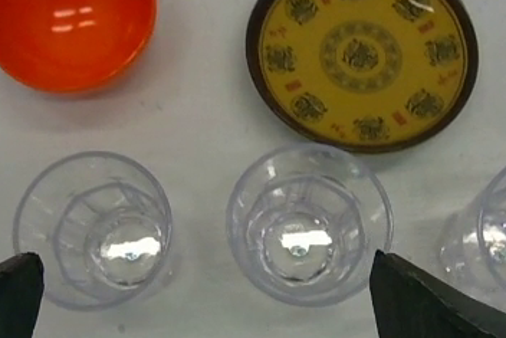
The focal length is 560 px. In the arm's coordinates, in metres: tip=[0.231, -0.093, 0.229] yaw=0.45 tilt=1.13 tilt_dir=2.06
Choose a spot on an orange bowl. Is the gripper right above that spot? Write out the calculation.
Orange bowl: at (71, 3)
Going straight down, the gripper lands at: (236, 336)
Offset right in the image ≈ -0.112 m
Offset up in the image ≈ 0.219 m
Image right, in the arm's axes = (cos(yaw), sin(yaw)) = (cos(0.45), sin(0.45)) = (0.900, 0.435)
Image up, in the arm's axes = (-sin(yaw), cos(yaw)) = (-0.435, 0.900)
Move = offset right × image right + offset up × image up = -0.112 × (0.900, 0.435) + 0.219 × (-0.435, 0.900) = (-0.196, 0.148) m
Target = tip + move = (0.231, -0.093) + (-0.196, 0.148) = (0.035, 0.055) m
Length of the move = √((-0.196)² + 0.148²) = 0.246 m
Lined up (within 0.02 m)? 0.246 ≥ 0.02, so no
